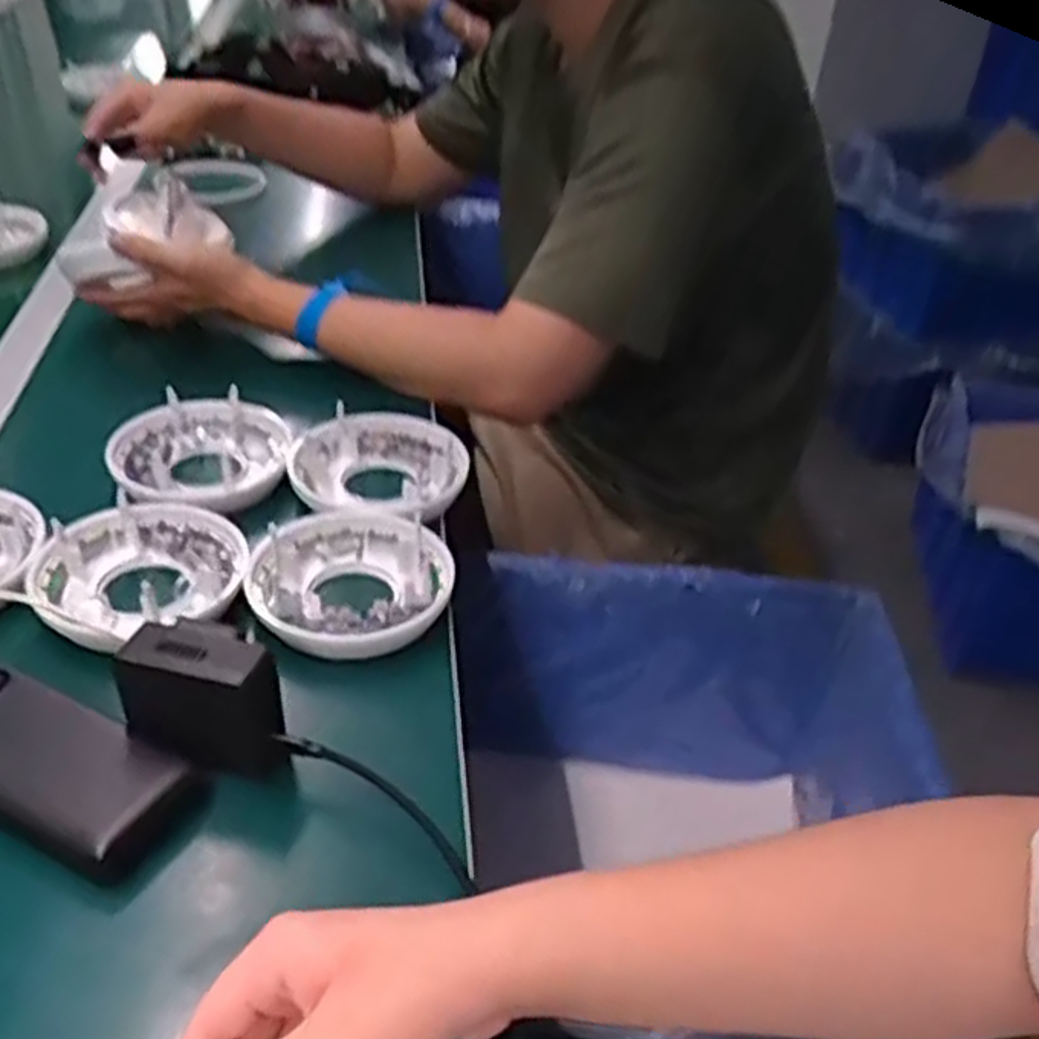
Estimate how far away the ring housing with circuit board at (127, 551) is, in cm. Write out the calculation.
Opposite edges: (27, 596), (249, 547)
Physical span ≈ 14.9 cm
Apparent span = √((249 − 27)² + (596 − 547)²) = 227 px
Focal length ≈ 1000 px
Depth = focal length × physical span / apparent span = 1000 × 14.9 / 227 = 65.6 cm
